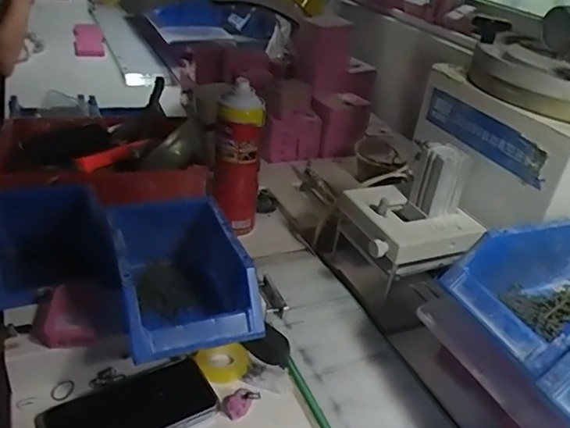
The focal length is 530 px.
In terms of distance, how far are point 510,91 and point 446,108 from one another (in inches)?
3.33

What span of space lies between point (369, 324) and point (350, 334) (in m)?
0.036

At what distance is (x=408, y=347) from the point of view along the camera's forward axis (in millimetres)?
608

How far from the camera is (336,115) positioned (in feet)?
3.127

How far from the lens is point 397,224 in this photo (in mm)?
601

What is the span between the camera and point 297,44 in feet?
3.417

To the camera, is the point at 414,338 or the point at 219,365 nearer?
the point at 219,365

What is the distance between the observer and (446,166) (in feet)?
1.958

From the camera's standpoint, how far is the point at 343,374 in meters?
0.541

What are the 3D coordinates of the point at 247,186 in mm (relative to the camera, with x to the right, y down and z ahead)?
(-50, -38, 718)

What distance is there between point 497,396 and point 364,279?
287mm

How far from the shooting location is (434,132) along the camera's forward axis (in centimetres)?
70.2

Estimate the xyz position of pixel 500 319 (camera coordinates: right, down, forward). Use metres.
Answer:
(0.176, 0.087, 0.433)

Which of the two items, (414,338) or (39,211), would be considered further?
(39,211)

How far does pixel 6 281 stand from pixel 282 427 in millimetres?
464

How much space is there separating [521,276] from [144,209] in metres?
0.388

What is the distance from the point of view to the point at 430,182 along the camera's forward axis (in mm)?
610

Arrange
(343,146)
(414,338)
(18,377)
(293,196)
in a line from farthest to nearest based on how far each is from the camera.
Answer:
(343,146)
(293,196)
(414,338)
(18,377)

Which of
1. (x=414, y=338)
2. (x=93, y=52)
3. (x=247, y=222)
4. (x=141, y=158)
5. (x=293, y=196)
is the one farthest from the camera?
(x=93, y=52)

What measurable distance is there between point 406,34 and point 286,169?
449 millimetres

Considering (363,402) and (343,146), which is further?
(343,146)

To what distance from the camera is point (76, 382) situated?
0.506 m

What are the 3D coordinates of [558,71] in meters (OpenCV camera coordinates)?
(0.305, -0.159, 0.589)
